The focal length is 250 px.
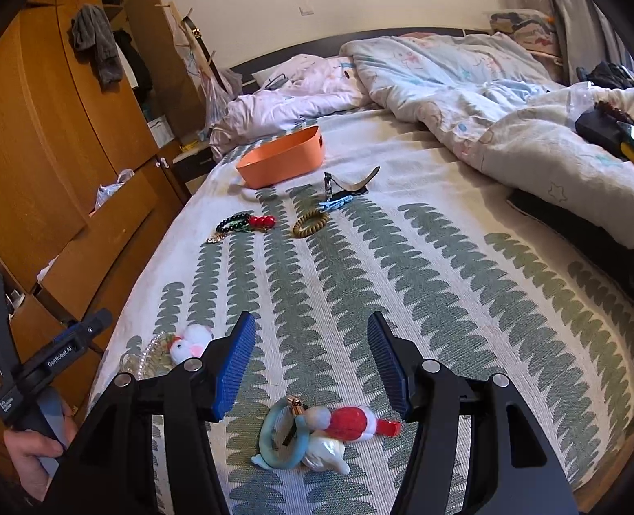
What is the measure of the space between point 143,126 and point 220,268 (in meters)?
1.54

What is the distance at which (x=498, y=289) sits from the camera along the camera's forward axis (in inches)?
7.54

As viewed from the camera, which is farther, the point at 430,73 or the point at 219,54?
the point at 219,54

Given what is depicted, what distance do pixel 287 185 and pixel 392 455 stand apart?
48.3 cm

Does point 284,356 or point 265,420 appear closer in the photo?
point 265,420

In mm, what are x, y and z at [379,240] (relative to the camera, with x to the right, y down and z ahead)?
(71, -20, 282)

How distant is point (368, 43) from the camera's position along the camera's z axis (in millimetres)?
888

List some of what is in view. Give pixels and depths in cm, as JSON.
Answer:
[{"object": "red-and-white plush clip", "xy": [354, 423], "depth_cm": 13.6}, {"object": "shell charm", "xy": [323, 453], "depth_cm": 12.9}]

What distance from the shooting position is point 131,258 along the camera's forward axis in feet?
3.11

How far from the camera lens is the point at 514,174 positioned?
263 mm

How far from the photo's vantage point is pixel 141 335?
0.947 ft

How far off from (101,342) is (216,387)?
1.08 metres

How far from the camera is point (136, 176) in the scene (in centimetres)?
98.2

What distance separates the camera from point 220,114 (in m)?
1.19

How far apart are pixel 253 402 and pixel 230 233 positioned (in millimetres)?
317

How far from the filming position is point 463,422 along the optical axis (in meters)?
0.13

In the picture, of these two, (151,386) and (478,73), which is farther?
(478,73)

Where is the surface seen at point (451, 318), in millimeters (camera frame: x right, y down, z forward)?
(117, 53, 192)
